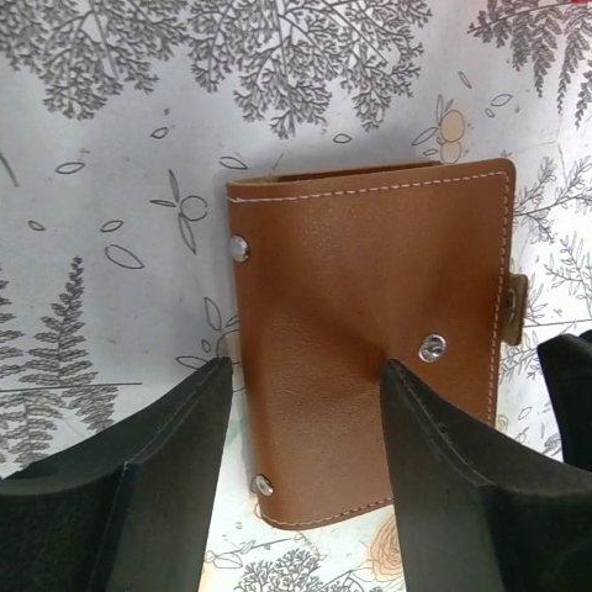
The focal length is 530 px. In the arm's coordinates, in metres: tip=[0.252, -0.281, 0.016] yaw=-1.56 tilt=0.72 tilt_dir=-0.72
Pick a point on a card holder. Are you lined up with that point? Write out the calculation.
Card holder: at (370, 247)
Spot straight below the gripper: (305, 368)
Gap right in the image ~ 0.014 m
Gap up in the image ~ 0.035 m
Image right, in the arm's axes = (cos(yaw), sin(yaw)) = (cos(-1.56), sin(-1.56)) = (0.011, -1.000)
Image up, in the arm's axes = (-sin(yaw), cos(yaw)) = (1.000, 0.011)
Move = gap right * image right + gap up * image up = 0.014 * (0.011, -1.000) + 0.035 * (1.000, 0.011) = (0.035, -0.014) m
Target = tip + move = (0.252, -0.281) + (0.035, -0.014) = (0.287, -0.295) m
Distance to move = sqrt(0.035**2 + (-0.014)**2) = 0.038 m
Lined up (within 0.02 m)? 0.038 >= 0.02, so no
